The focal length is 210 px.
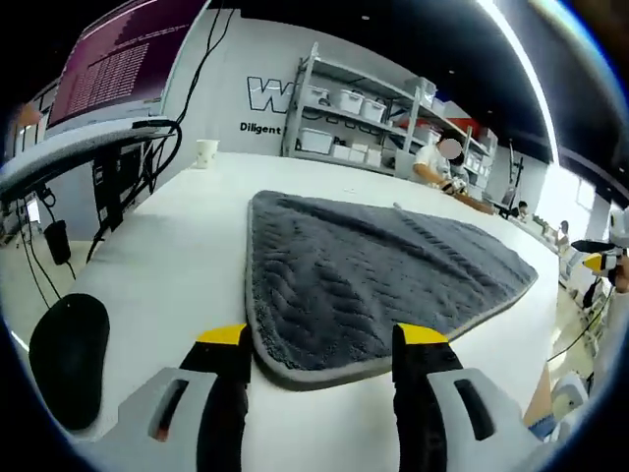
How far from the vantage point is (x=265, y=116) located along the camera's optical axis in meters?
2.274

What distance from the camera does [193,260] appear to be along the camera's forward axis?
0.170 meters

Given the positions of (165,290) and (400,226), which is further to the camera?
(400,226)

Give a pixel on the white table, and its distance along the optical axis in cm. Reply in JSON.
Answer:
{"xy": [177, 265], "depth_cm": 15.7}

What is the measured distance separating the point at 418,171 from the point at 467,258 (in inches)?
59.07

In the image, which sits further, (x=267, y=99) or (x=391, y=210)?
(x=267, y=99)

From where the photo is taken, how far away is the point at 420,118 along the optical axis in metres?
2.890

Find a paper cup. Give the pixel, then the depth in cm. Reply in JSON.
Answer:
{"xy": [205, 151], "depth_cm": 49.1}

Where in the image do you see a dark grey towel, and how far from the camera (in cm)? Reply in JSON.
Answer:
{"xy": [373, 285], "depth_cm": 18.7}

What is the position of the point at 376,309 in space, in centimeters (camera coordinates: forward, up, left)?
(15.8, -6.1, -4.8)

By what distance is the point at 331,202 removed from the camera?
0.399 m

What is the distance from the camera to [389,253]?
0.252 m

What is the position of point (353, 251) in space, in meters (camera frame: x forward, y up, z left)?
(0.239, -0.019, -0.041)

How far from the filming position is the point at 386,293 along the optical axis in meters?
0.179

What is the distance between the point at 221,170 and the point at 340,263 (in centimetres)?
47.9

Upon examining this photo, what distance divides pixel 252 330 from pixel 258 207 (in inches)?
8.37

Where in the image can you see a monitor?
[118, 59]

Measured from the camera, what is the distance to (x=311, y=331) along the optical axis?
0.126 metres

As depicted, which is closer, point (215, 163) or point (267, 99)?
point (215, 163)

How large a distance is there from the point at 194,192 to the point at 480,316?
0.476 metres

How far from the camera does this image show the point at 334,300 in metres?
0.158
